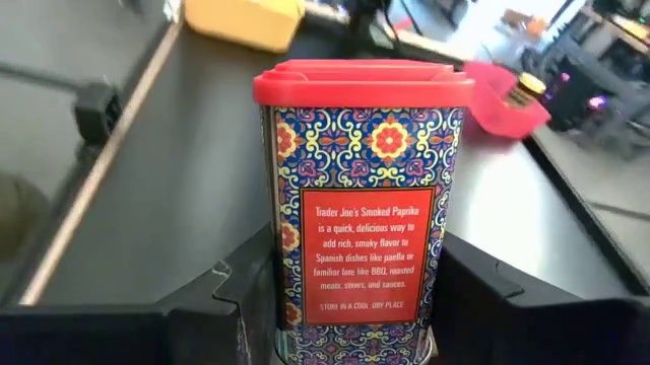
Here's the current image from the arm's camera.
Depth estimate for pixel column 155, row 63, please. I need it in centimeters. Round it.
The depth is 49 centimeters.
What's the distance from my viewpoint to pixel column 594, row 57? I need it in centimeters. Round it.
319 centimeters.
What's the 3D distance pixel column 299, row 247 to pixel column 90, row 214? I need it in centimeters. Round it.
31 centimeters or so.
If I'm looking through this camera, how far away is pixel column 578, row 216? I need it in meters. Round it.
Approximately 0.57 meters.
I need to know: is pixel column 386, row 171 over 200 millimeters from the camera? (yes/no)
no
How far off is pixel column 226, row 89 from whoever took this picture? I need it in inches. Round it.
It's about 20 inches away.
